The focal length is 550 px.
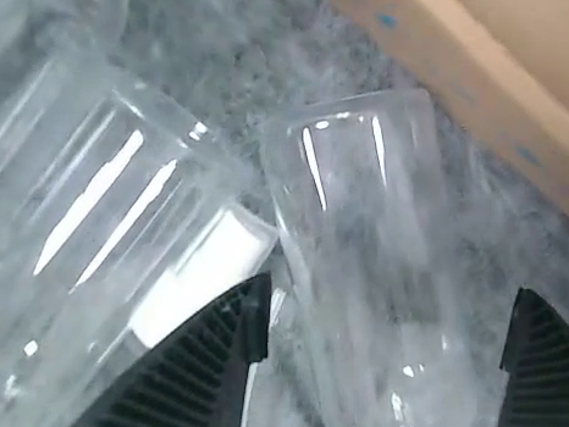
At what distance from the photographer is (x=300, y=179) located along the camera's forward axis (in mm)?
162

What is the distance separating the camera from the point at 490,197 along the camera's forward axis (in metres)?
0.163

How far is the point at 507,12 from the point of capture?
0.156 metres

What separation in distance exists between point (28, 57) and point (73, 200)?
4.0 centimetres

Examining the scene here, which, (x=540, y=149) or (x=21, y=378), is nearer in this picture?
(x=540, y=149)

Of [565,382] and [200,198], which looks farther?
[200,198]

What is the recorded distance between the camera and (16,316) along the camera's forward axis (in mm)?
166

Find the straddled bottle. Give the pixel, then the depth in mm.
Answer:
(365,281), 166 mm

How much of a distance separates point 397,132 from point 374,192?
1.9 centimetres

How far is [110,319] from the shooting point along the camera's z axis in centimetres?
16.6

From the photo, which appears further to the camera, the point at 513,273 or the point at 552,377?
the point at 513,273

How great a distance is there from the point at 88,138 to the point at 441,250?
108 mm

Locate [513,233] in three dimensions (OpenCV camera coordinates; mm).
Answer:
(71, 6, 165)

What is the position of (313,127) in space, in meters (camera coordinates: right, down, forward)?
(0.008, -0.025, 0.160)

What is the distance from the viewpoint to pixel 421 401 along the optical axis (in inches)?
6.74

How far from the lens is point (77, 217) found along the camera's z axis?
6.39 inches

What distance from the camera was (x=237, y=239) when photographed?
6.44 inches

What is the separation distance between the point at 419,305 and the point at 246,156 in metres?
0.070
